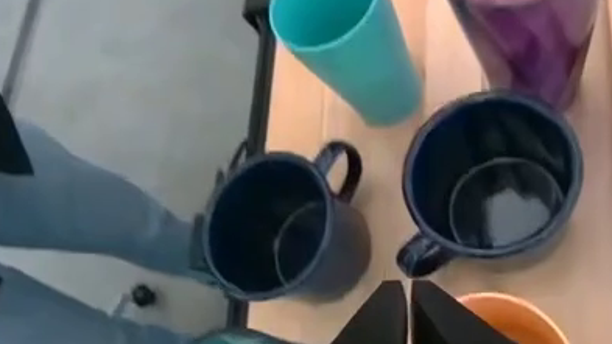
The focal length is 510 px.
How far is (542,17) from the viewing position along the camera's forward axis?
238 millimetres

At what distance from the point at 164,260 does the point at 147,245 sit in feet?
0.288

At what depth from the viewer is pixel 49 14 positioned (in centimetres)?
226.6

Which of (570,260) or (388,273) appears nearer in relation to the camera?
(570,260)

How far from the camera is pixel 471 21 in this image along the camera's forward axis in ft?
0.846

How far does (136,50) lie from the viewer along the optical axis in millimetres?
1931

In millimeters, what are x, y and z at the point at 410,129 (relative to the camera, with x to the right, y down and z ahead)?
(86, -34, 409)

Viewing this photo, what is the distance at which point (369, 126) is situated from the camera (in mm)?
429

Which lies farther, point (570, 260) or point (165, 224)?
point (165, 224)

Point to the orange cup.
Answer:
[513, 338]

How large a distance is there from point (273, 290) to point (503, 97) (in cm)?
19.2

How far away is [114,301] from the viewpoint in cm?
154.8

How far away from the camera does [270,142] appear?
0.473m

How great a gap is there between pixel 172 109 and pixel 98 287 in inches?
23.94

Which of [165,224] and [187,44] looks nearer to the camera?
[165,224]

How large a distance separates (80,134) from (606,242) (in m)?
1.900

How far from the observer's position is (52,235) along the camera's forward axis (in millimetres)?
956

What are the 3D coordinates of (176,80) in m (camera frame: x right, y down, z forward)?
(-0.424, -0.303, 1.781)
